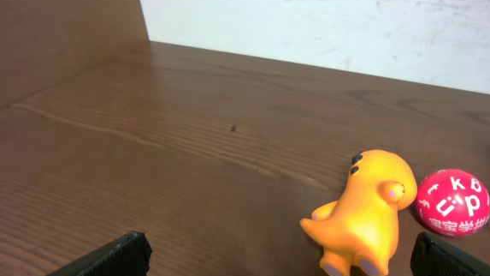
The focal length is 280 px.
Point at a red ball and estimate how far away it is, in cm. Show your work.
Position in the image: (453, 204)
Endpoints: (437, 171), (468, 233)
Size in pixels = √((468 − 437)² + (233 − 171)²) = 69 px
True size ≈ 6.0 cm
Distance from the camera = focal length × true size / size in pixels = 280 × 6.0 / 69 = 24.3 cm
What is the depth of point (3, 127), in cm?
39.5
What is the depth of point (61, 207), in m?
0.288
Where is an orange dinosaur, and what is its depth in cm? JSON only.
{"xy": [352, 226], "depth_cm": 21.0}
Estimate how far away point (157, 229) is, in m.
0.272
